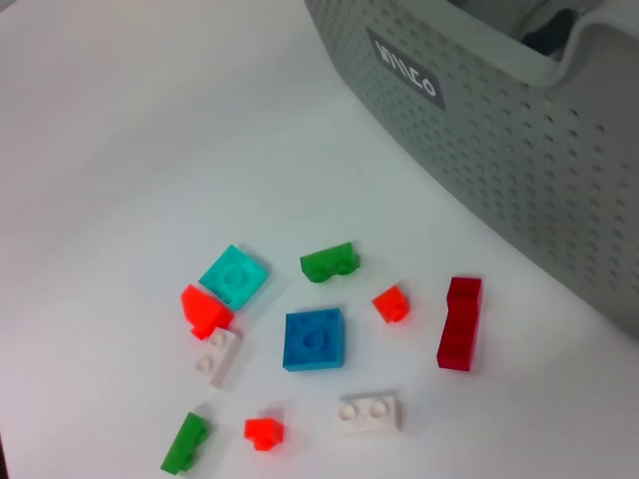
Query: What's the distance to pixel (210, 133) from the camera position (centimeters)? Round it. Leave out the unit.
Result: 46
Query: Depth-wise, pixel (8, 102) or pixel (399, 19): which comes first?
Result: pixel (399, 19)
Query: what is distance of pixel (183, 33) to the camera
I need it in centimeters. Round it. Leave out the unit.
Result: 54
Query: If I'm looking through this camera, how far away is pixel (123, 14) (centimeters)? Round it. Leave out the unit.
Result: 59
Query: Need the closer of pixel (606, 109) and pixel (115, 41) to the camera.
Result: pixel (606, 109)
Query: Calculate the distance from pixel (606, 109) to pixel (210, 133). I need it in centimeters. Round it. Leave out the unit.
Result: 33
